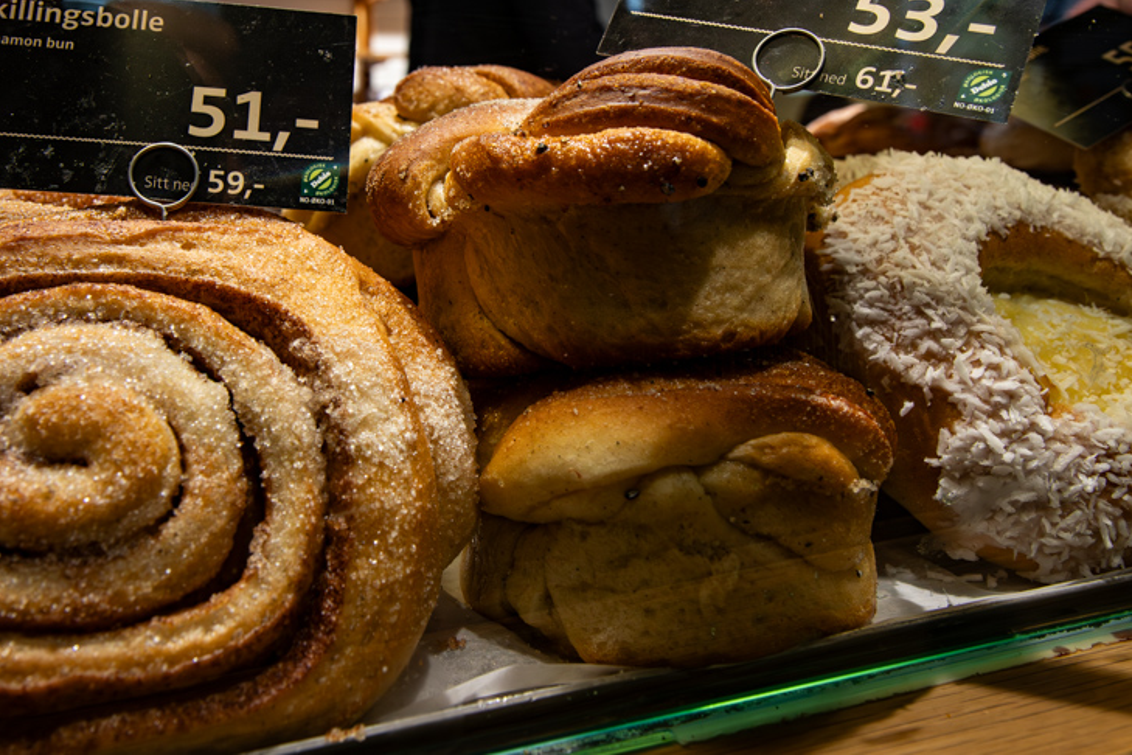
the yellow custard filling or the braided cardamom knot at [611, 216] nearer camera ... braided cardamom knot
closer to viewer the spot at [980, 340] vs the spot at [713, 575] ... spot at [713, 575]
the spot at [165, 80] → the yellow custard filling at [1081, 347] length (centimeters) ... 21
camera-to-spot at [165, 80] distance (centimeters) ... 19
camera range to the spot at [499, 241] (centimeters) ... 19
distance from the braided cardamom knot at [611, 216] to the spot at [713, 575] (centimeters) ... 7
